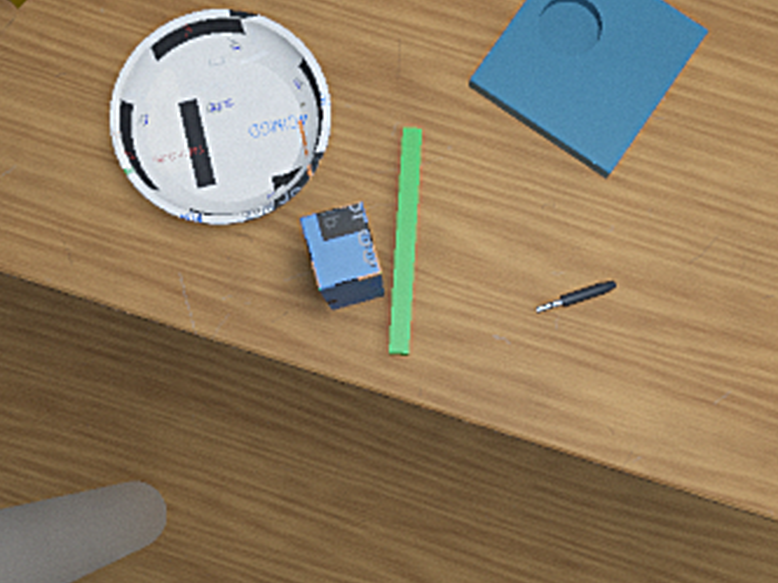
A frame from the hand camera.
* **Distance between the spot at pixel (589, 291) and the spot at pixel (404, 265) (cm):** 9.5
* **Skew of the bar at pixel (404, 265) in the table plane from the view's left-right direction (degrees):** 86
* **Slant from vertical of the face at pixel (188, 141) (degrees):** 90
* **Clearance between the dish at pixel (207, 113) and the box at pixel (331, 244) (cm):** 2.3
